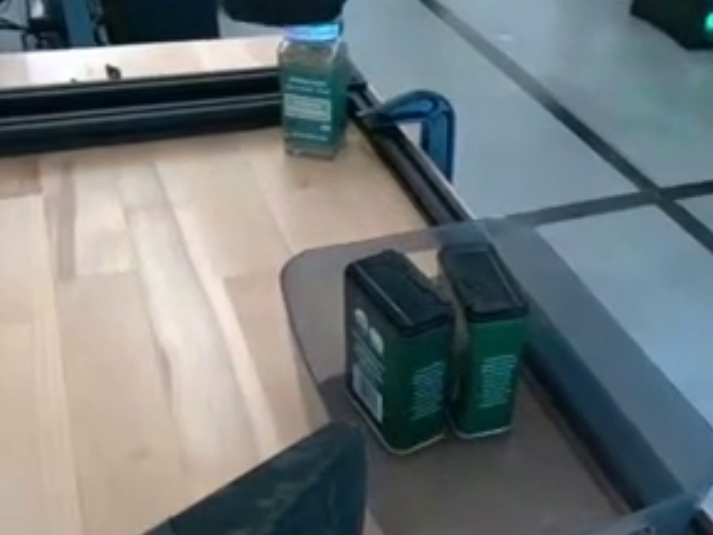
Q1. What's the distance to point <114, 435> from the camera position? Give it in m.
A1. 0.42 m

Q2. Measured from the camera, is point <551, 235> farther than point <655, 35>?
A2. No

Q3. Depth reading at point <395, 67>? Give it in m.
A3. 2.82 m

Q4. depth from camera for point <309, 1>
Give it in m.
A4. 0.43 m

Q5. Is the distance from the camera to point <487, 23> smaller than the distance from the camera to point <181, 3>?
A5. No

